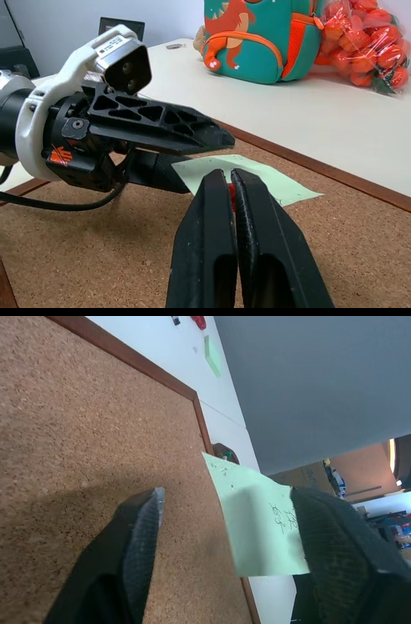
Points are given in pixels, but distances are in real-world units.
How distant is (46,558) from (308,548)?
10.2cm

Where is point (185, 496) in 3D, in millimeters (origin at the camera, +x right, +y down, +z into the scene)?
(-17, 20, 217)

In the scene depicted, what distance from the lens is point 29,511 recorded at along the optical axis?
0.100m

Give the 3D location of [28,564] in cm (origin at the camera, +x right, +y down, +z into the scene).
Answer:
(-6.7, 3.4, 9.4)

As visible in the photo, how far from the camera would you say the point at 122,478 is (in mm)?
154

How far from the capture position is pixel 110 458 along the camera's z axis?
0.492ft

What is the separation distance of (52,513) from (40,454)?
2.7cm

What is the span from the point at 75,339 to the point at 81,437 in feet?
0.225

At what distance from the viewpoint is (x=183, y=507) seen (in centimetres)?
20.7

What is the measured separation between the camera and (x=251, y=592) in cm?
28.2

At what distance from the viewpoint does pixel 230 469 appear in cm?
15.8

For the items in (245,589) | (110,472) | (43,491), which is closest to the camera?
(43,491)

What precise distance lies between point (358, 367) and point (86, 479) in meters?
0.699

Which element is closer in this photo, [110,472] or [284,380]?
[110,472]

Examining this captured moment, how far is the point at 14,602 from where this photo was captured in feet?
0.286

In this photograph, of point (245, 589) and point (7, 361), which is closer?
point (7, 361)

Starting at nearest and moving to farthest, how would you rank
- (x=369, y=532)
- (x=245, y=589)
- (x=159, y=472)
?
(x=369, y=532) < (x=159, y=472) < (x=245, y=589)

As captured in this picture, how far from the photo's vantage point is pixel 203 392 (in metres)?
0.395

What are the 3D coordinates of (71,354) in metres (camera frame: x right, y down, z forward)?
(-0.079, -0.071, 0.147)

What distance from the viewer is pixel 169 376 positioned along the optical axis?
25.9 cm

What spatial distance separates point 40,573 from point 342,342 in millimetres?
742

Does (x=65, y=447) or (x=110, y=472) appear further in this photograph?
(x=110, y=472)

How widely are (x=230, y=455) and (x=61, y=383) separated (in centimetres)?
24.6
